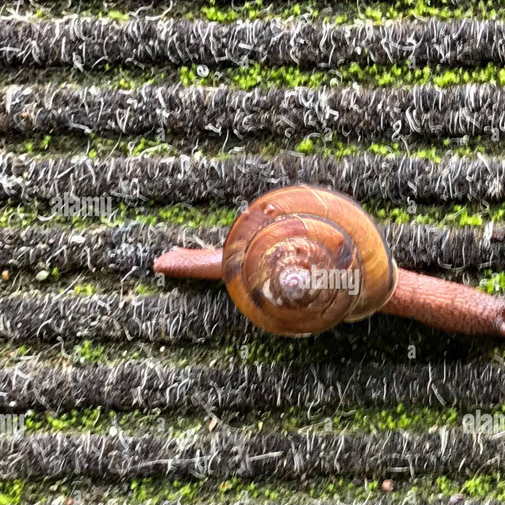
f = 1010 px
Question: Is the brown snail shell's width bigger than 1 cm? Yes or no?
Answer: yes

